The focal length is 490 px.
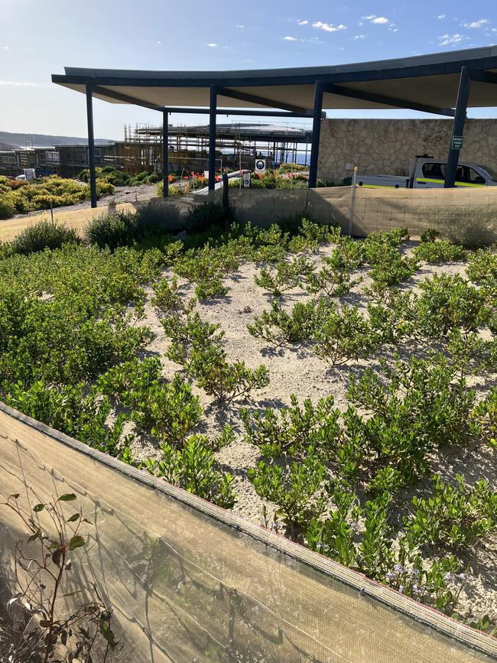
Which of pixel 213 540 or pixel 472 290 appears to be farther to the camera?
pixel 472 290

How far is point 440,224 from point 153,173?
38.2m

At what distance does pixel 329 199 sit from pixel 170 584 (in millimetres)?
11949

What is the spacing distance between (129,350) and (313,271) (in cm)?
462

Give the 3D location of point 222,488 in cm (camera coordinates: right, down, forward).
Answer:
(-17, 105, 328)

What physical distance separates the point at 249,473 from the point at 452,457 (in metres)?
1.78

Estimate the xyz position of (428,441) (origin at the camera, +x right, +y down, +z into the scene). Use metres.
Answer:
(1.43, 0.87, 3.87)

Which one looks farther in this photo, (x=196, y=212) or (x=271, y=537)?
(x=196, y=212)

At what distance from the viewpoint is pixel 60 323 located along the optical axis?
6.28 metres

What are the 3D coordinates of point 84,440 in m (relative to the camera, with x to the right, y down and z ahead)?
(-1.27, 0.84, 3.78)

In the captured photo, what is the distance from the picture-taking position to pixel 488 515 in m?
2.99

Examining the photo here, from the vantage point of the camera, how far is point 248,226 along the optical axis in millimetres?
11914

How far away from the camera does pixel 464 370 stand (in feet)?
16.6

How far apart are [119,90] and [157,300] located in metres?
14.2

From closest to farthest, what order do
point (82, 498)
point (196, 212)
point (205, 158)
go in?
point (82, 498) < point (196, 212) < point (205, 158)

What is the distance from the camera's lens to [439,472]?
385 cm

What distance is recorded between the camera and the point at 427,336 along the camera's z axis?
5914 mm

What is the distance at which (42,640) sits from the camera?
241 centimetres

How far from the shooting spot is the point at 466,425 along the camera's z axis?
4.17 meters

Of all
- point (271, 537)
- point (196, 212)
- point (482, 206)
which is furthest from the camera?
point (196, 212)

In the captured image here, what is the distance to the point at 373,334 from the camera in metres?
5.49

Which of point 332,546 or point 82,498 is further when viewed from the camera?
point 332,546

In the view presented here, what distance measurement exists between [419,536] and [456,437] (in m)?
1.34
